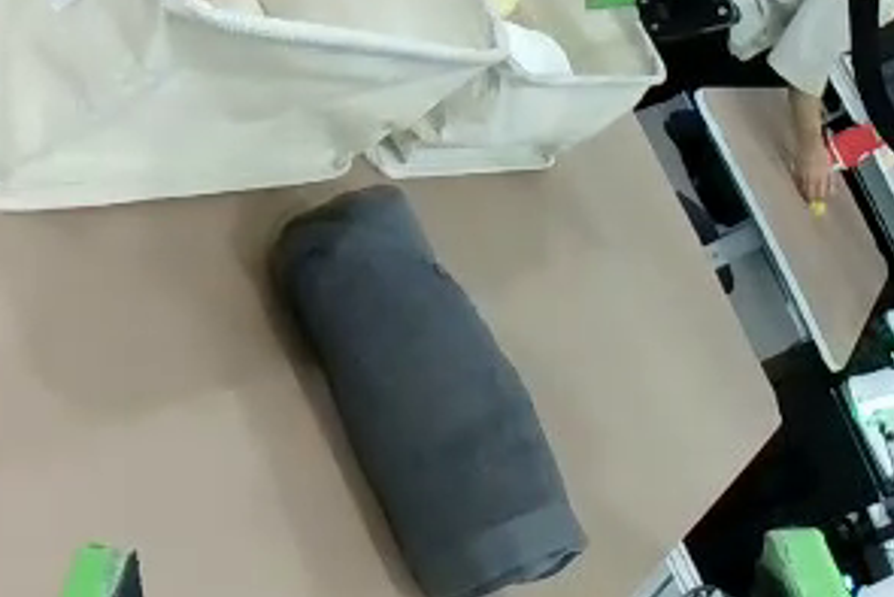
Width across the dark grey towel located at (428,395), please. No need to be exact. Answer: 8cm or so.
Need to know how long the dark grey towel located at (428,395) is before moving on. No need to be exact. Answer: Approximately 20cm.
